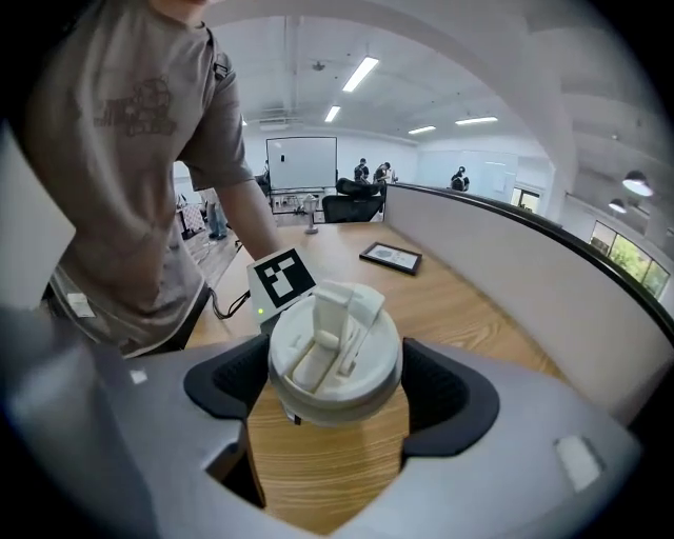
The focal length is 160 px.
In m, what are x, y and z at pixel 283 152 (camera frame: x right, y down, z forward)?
(-0.866, -1.861, 2.267)

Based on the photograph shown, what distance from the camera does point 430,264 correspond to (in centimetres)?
54.8

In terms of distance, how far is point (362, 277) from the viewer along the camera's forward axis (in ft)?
1.588

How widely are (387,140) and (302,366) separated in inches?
270.51

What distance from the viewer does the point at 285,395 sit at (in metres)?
0.065

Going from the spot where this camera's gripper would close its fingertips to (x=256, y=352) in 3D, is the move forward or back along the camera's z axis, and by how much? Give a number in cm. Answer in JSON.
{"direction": "back", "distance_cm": 3.8}

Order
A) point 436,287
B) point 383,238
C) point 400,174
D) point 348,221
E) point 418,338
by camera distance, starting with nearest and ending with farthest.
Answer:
point 418,338
point 436,287
point 383,238
point 348,221
point 400,174

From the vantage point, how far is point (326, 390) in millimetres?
64

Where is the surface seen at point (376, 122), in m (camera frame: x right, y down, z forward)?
(1.438, -4.936, 4.382)

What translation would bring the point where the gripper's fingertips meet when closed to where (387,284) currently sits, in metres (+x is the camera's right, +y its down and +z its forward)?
(0.159, 0.011, 0.344)

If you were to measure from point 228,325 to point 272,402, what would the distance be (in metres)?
0.203

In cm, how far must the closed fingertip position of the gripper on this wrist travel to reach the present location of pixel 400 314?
30.5

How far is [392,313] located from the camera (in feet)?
1.172

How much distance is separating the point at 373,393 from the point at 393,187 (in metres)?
1.003

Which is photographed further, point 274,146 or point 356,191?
point 274,146

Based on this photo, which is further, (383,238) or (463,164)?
(463,164)

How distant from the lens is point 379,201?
3.995 feet

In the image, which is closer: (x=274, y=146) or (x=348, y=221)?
(x=348, y=221)

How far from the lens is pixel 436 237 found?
0.598 metres

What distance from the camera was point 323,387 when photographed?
64 millimetres

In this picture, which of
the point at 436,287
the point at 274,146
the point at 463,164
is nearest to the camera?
the point at 436,287

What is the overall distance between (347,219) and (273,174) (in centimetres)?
201.6

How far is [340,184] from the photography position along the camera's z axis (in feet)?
3.367

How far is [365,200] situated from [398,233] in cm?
45.4

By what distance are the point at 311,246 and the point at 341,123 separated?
5.831m

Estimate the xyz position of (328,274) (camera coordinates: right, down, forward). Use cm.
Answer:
(-2.4, 3.5, 50.0)

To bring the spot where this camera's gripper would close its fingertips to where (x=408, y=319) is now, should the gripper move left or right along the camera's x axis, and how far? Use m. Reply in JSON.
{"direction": "right", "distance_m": 0.176}
